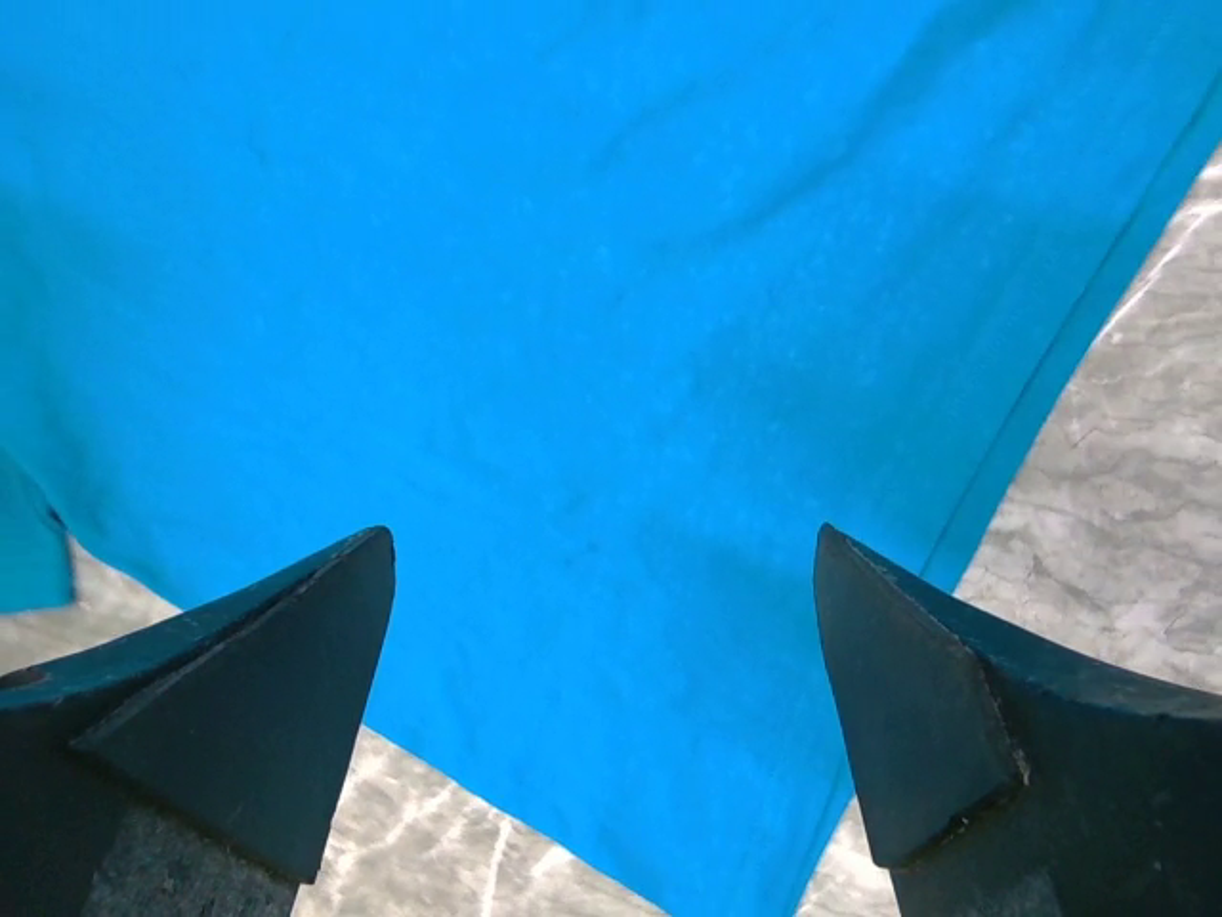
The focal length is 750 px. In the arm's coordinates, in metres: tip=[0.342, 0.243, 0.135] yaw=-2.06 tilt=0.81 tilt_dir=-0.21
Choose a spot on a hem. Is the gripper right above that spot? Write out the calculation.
Hem: pixel (986, 507)
Where the gripper would land: (710, 472)
Gap right in the picture ≈ 0.090 m
Gap up in the picture ≈ -0.009 m
Picture right, in the arm's axes = (cos(yaw), sin(yaw)) = (cos(-2.06), sin(-2.06)) = (-0.470, -0.883)
Picture up, in the arm's axes = (-sin(yaw), cos(yaw)) = (0.883, -0.470)
Move = gap right × picture right + gap up × picture up = 0.090 × (-0.470, -0.883) + (-0.009) × (0.883, -0.470) = (-0.050, -0.075) m
Goal = tip + move = (0.342, 0.243) + (-0.050, -0.075) = (0.292, 0.168) m
Distance to move = √((-0.050)² + (-0.075)²) = 0.090 m
Lined up (within 0.02 m)? 0.090 ≥ 0.02, so no
